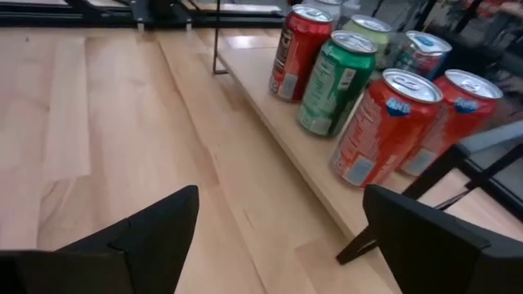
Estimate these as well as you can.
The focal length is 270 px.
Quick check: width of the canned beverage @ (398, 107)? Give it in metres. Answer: About 0.063 m
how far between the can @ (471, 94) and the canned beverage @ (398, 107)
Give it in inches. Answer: About 3.7 in
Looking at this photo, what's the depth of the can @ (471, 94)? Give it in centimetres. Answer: About 25.6 cm
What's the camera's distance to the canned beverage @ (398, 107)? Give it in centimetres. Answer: About 22.6 cm
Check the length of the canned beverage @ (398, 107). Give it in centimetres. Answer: About 12.5 cm
